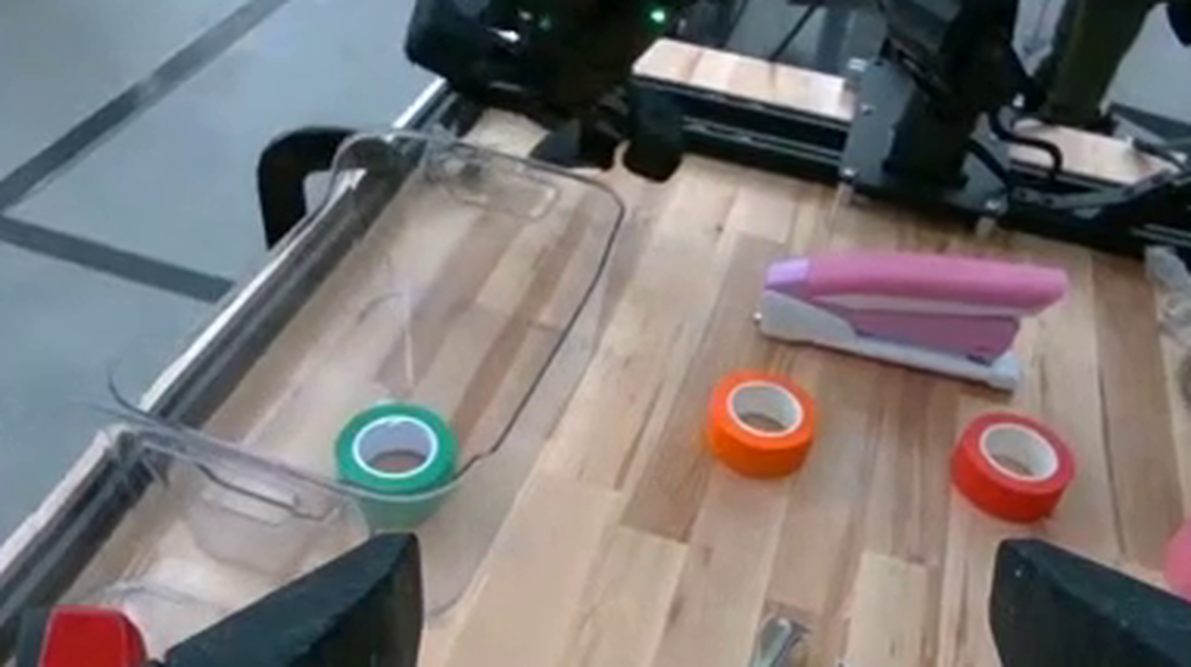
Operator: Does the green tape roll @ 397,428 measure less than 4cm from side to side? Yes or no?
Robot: no
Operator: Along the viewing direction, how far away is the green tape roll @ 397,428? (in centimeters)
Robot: ~53.4cm
